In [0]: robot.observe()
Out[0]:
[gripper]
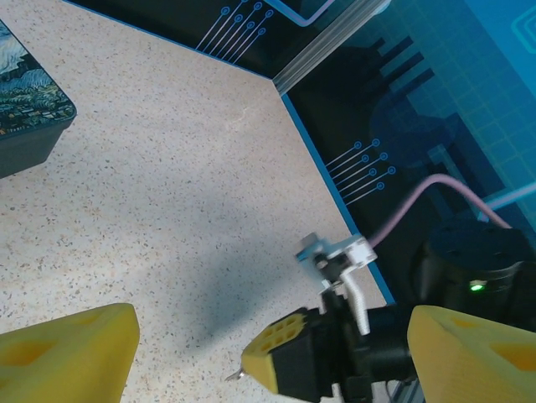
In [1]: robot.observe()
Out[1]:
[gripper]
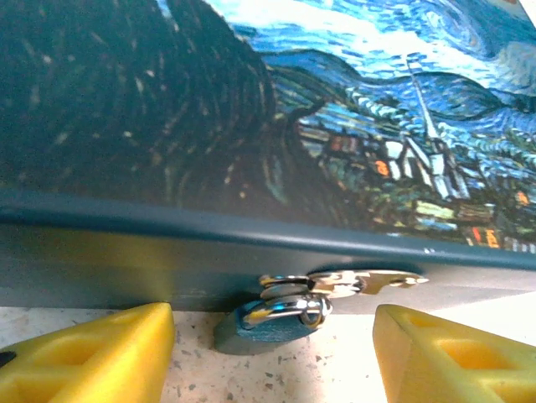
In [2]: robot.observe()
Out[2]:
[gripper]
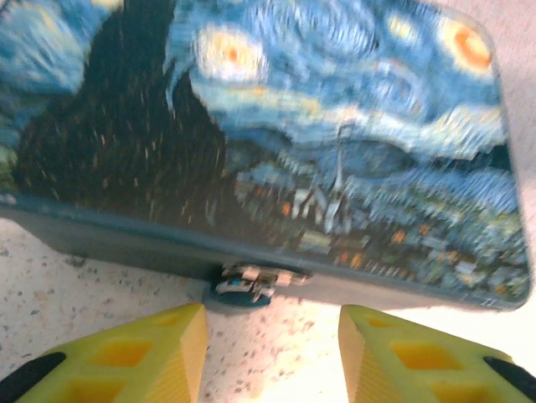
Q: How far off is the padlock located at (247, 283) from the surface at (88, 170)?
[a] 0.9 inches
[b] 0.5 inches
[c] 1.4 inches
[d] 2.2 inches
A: d
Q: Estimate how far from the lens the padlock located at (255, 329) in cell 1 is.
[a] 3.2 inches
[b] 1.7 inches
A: a
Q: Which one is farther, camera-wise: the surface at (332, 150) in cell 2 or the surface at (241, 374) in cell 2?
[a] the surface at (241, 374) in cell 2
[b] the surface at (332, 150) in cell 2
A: a
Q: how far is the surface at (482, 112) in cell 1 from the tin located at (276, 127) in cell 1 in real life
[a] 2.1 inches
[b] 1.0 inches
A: a
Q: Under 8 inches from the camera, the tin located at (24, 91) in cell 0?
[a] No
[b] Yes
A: a
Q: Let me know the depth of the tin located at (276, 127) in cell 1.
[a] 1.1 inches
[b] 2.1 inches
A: b
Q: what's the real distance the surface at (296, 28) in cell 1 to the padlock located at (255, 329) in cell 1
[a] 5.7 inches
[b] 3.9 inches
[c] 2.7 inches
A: c
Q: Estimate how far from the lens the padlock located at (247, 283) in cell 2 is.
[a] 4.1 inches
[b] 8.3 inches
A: a
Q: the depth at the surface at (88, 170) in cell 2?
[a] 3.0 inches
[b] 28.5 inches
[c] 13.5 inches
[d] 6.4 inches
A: a
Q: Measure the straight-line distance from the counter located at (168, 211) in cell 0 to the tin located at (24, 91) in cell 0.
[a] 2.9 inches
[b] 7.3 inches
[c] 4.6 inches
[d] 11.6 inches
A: b
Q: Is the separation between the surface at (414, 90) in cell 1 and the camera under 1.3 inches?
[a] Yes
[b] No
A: b
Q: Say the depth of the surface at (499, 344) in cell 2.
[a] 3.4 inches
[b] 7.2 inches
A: b
